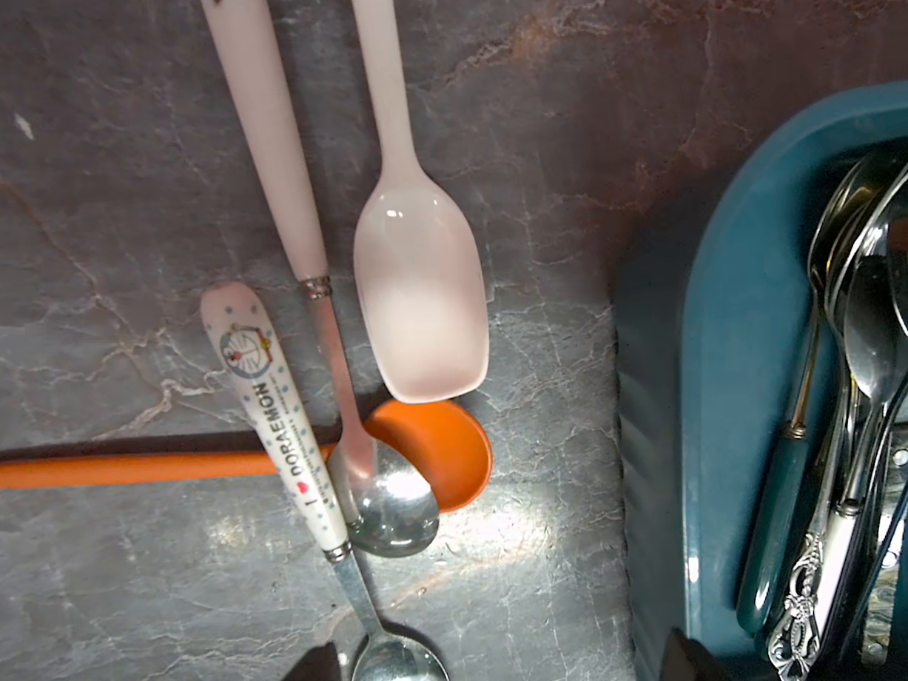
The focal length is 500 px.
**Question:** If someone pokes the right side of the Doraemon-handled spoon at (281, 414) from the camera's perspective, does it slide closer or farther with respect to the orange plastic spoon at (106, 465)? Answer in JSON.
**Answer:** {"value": "closer"}

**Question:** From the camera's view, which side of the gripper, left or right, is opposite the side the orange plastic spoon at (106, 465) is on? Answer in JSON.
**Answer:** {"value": "right"}

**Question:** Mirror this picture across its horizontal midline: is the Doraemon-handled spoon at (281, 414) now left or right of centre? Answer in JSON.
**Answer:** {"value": "left"}

